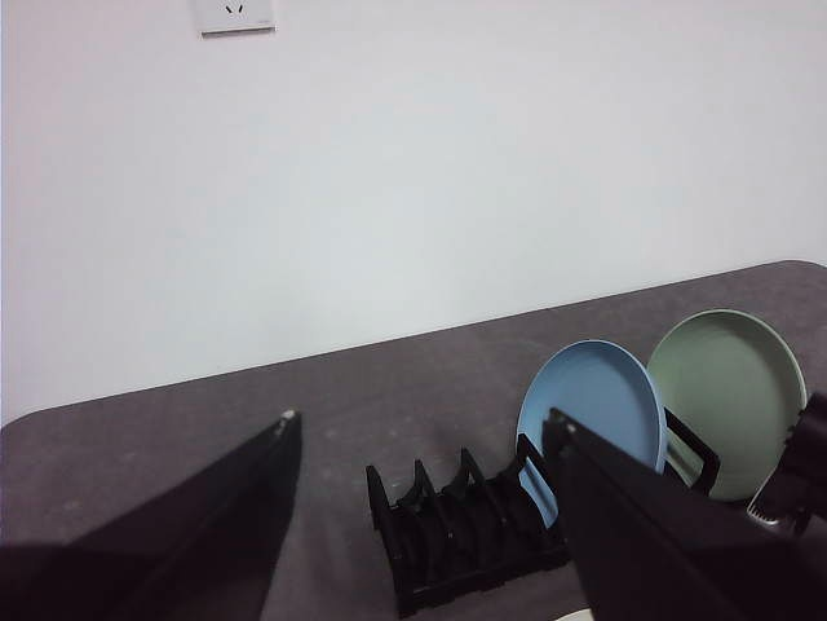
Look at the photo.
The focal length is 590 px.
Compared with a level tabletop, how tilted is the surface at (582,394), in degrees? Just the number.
63

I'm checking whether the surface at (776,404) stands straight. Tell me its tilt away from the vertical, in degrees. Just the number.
23

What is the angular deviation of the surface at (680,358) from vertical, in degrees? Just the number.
21

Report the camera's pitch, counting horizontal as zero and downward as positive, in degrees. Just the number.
29

